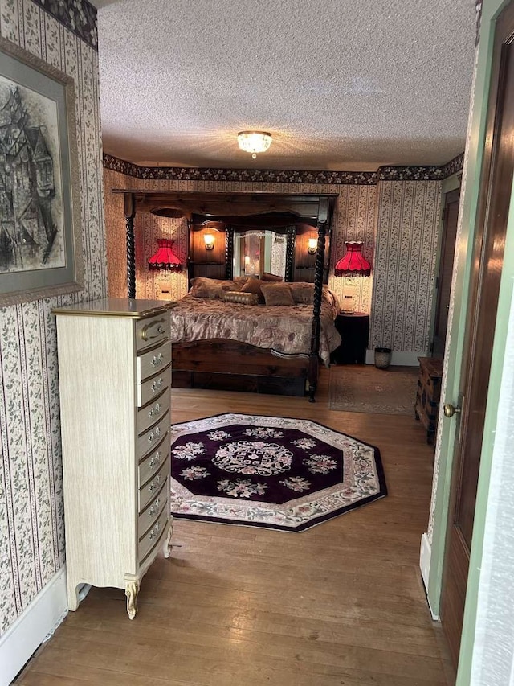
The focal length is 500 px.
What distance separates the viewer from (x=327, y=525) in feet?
9.16

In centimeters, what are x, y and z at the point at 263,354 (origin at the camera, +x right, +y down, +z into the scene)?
(7, 11, 507)

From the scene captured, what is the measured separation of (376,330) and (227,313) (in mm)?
2396

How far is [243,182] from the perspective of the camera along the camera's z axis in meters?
6.81

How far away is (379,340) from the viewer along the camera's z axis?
668 centimetres

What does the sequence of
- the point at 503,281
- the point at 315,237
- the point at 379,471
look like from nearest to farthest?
the point at 503,281 < the point at 379,471 < the point at 315,237

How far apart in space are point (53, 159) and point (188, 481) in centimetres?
211

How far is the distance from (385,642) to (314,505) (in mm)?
1073

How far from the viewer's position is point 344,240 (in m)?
6.81

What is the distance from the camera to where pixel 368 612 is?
212 cm

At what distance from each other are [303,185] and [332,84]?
12.3ft

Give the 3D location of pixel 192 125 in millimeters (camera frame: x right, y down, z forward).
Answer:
(-541, -1820, 4164)

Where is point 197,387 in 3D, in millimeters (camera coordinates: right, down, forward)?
(-627, 470, 5293)

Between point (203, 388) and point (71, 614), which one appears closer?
point (71, 614)

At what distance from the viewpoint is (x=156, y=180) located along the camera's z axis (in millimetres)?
6914

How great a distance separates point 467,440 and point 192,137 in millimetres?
3957

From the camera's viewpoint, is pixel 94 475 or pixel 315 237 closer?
pixel 94 475

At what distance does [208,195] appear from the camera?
509 cm

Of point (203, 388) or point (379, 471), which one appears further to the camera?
point (203, 388)

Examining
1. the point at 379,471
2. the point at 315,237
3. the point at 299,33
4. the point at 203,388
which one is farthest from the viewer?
the point at 315,237

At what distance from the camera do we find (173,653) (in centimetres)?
187

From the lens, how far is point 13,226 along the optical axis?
169 centimetres

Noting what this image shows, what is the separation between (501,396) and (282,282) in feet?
19.1
